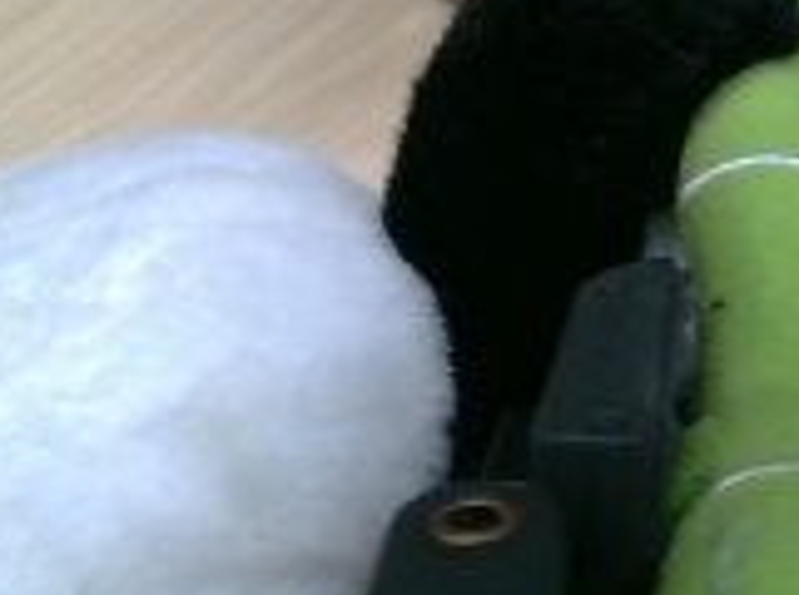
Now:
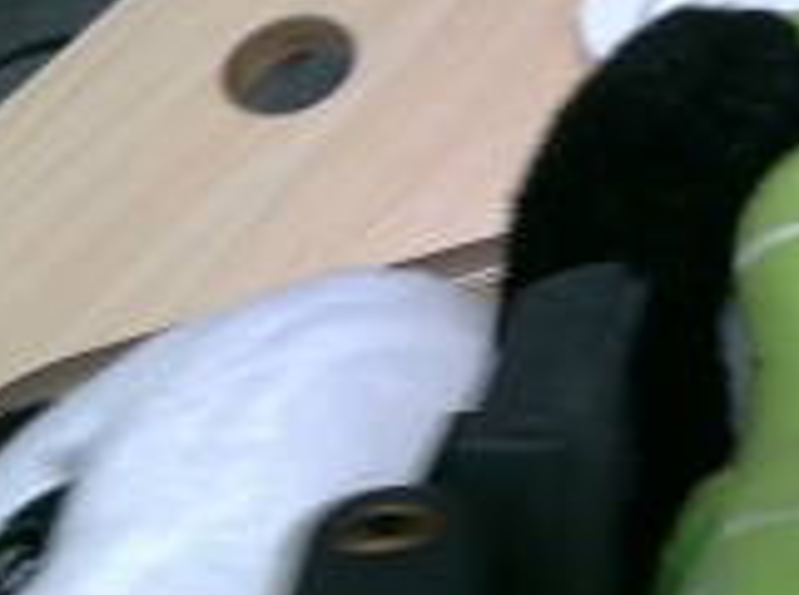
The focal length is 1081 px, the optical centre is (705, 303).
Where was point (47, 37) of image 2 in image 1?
out of view
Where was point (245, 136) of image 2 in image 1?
out of view
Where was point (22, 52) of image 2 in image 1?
out of view
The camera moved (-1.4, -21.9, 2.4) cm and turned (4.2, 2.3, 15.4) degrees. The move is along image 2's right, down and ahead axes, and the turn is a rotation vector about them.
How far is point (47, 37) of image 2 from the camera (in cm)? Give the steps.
Match in image 1: out of view, so can't triangulate
Depth ≈ 131.9 cm
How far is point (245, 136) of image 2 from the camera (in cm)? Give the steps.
Match in image 1: out of view, so can't triangulate
Depth ≈ 37.8 cm
